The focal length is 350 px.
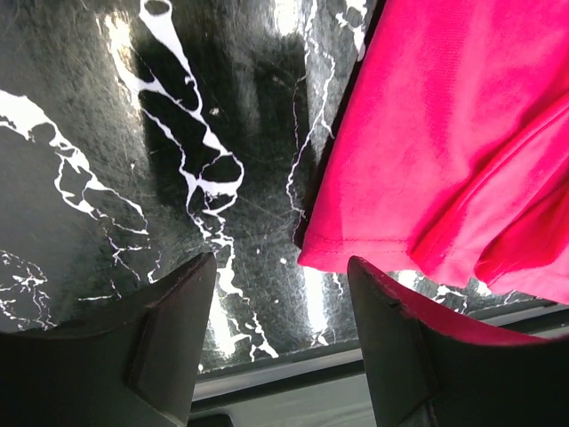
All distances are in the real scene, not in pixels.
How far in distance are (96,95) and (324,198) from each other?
3.81 inches

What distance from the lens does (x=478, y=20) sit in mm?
124

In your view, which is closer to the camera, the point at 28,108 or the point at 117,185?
the point at 28,108

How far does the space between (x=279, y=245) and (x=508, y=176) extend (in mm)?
112

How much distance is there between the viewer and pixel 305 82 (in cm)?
13.2

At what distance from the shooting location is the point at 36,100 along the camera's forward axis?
0.119m

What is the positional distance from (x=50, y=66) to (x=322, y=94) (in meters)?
0.095

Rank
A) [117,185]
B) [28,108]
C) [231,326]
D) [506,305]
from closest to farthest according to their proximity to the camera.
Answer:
[28,108], [117,185], [231,326], [506,305]

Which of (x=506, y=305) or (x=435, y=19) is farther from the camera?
(x=506, y=305)

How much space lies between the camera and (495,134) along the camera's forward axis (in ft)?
0.497

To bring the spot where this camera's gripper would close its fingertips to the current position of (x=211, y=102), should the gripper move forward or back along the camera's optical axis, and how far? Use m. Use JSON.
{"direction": "back", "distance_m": 0.019}

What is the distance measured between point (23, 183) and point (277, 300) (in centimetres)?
13.1

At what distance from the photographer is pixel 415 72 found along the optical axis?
13.1cm

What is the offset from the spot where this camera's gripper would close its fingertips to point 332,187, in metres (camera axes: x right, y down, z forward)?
(0.022, -0.032, 0.002)

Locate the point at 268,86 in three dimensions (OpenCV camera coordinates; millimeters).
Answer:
(-7, -49, 130)

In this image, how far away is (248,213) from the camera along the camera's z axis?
6.31 inches

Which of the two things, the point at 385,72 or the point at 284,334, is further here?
the point at 284,334

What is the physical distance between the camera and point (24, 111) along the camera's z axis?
0.120m

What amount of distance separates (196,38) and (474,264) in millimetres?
172

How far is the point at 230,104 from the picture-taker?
0.132m

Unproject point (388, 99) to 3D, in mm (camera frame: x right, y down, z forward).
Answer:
(40, -46, 134)

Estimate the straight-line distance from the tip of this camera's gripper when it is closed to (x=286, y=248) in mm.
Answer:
27

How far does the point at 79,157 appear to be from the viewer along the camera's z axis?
13.2 cm

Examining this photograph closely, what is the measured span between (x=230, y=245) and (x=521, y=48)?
147 millimetres

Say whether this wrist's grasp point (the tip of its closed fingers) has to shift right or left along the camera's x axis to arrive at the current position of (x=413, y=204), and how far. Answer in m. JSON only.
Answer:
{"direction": "right", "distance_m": 0.063}

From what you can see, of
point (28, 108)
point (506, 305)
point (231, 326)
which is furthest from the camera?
point (506, 305)

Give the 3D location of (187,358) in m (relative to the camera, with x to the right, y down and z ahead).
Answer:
(-0.031, 0.044, 0.109)
